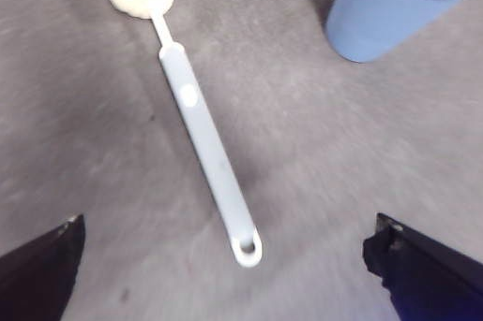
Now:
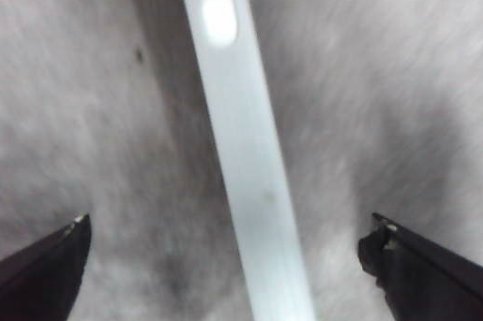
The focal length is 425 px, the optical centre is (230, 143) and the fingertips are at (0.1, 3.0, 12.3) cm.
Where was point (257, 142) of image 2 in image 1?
[213, 145]
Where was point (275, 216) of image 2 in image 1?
[226, 176]
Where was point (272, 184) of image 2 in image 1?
[222, 159]
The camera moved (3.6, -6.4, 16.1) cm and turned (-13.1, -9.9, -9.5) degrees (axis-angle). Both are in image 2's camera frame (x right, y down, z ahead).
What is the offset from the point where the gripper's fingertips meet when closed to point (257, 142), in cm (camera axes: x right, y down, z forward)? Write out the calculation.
In image 1: (213, 145)
Lens distortion: small
With the camera's turn undone = (213, 145) rotated by (13.1, 9.9, 9.5) degrees = (295, 49)
Disparity in y = 49 - 142 = -93 px
Pixels from centre = 49 - 143 = -94 px
Depth = (focal length * move down - pixels from centre * move ahead) / disparity = (425 * (-6.4) - (-94) * 16.1) / (-93) = (-2720 - (-1513.4)) / (-93) = -1206.6 / (-93) = 13.0 cm
Right of the camera = (x - centre x) * depth / focal length = (257 - 230) * 13.0 / 425 = 0.8 cm
Down from the camera = (y - centre y) * depth / focal length = (142 - 143) * 13.0 / 425 = 0.0 cm
Offset = (right, down, depth) - fingertips = (0.8, 0.0, 13.0) - (0.1, 3.0, 12.3) = (0.7, -3.0, 0.7) cm
Between the fingers? no
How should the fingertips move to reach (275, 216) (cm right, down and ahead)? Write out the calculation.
In image 1: (226, 176)
Lens distortion: small
With the camera's turn undone = (226, 176) rotated by (13.1, 9.9, 9.5) degrees = (303, 83)
Disparity in y = 83 - 216 = -133 px
Pixels from centre = 83 - 143 = -60 px
Depth = (focal length * move down - pixels from centre * move ahead) / disparity = (425 * (-6.4) - (-60) * 16.1) / (-133) = (-2720 - (-966)) / (-133) = -1754 / (-133) = 13.2 cm
Right of the camera = (x - centre x) * depth / focal length = (275 - 230) * 13.2 / 425 = 1.4 cm
Down from the camera = (y - centre y) * depth / focal length = (216 - 143) * 13.2 / 425 = 2.3 cm
Offset = (right, down, depth) - fingertips = (1.4, 2.3, 13.2) - (0.1, 3.0, 12.3) = (1.3, -0.7, 0.9) cm
Between the fingers? maybe
